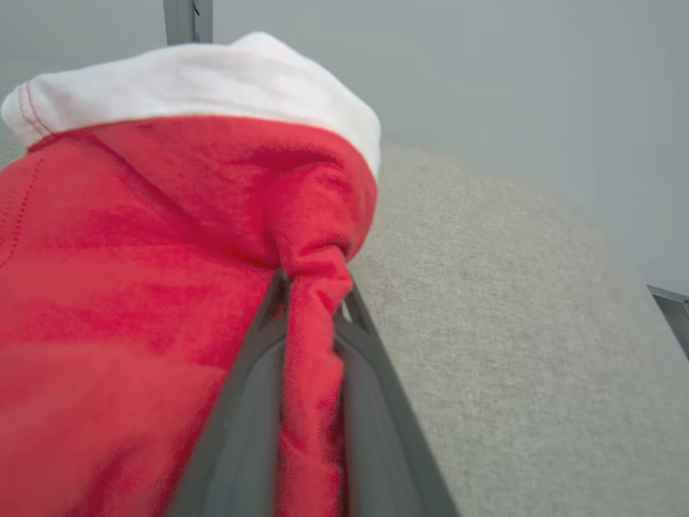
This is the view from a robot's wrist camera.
Estimate depth: the spot at pixel [518, 80].
about 19.4in
What's the distance from my viewpoint to the spot at pixel [21, 71]?
about 8.7in
The spot at pixel [522, 427] vs the spot at pixel [626, 405], which is nearer the lens?
the spot at pixel [522, 427]
